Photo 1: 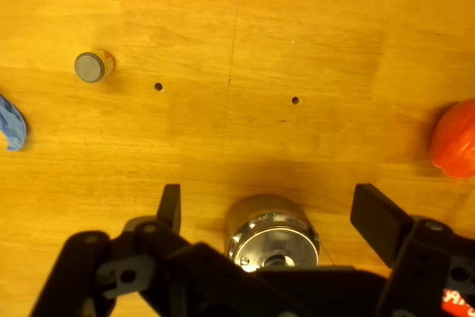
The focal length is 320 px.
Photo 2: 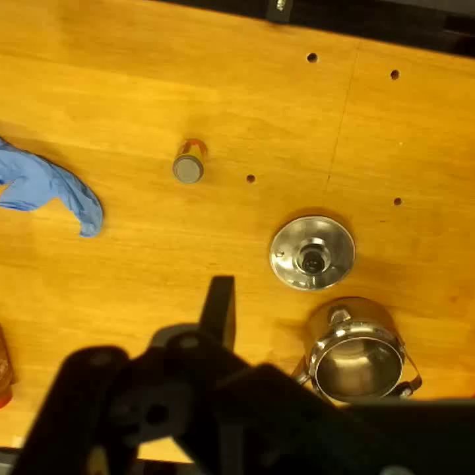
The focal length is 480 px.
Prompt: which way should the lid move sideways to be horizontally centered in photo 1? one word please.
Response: right

